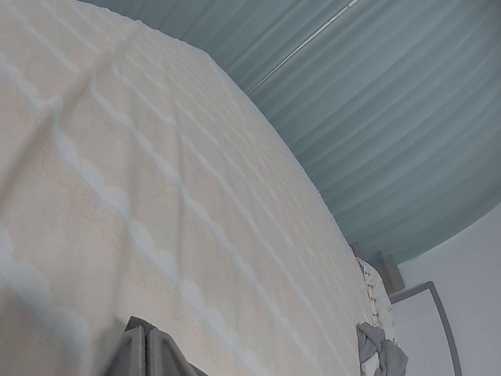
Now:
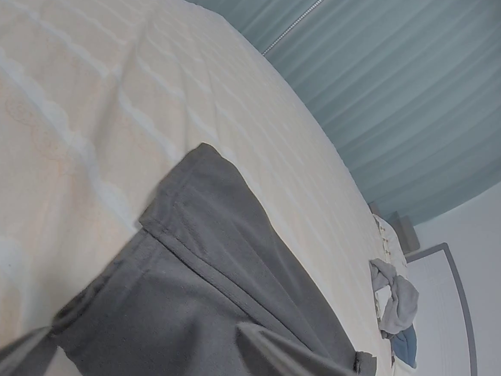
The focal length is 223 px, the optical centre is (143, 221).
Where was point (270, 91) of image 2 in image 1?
[257, 143]
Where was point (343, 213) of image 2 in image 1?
[334, 285]
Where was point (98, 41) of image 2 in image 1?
out of view
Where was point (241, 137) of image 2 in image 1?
[217, 246]
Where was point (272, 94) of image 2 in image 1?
[259, 147]
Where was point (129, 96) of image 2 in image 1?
[10, 236]
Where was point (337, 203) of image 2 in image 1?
[328, 276]
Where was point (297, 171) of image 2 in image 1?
[288, 262]
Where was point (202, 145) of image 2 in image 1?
[137, 324]
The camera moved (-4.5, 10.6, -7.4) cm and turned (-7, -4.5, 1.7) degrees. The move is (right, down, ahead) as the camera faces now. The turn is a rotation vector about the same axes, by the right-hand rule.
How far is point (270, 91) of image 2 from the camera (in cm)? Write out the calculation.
Same point in image 1: (257, 143)
Lens distortion: too large to triangulate
Estimated depth ≈ 50.7 cm
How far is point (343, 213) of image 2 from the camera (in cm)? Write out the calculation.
Same point in image 1: (334, 285)
Lens distortion: too large to triangulate
Estimated depth ≈ 45.7 cm
